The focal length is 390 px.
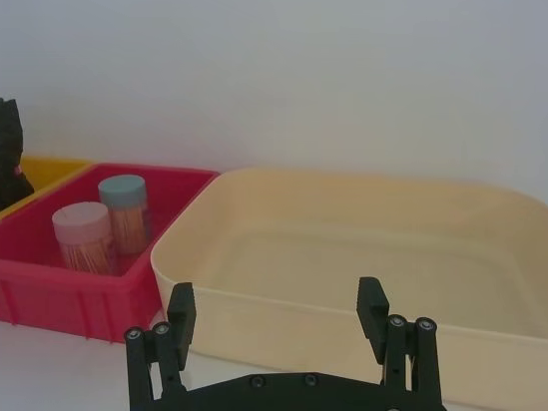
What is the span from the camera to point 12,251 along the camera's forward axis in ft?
1.26

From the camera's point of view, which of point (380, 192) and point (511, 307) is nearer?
point (511, 307)

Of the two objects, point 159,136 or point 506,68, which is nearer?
point 506,68

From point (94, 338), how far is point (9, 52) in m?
0.43

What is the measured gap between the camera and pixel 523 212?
44.0 cm

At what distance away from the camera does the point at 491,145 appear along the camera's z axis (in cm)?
43.7

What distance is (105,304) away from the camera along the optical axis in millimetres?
317

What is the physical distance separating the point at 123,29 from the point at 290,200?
1.000 feet

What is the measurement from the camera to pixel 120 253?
0.44m

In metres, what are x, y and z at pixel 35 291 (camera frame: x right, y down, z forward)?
(-0.203, 0.074, 0.324)

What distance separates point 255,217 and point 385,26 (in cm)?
27.1

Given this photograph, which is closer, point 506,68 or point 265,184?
point 506,68

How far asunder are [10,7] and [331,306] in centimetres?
55.3

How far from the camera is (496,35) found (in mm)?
391

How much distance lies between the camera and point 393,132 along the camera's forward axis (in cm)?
45.9

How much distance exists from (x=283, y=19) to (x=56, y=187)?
32.7 cm

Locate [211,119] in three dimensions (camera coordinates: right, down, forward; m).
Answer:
(-0.083, -0.114, 0.514)

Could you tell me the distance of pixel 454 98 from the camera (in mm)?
426

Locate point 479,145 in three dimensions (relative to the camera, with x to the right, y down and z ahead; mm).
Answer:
(227, -67, 440)

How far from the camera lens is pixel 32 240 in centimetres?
41.0

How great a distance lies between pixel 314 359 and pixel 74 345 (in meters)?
0.21
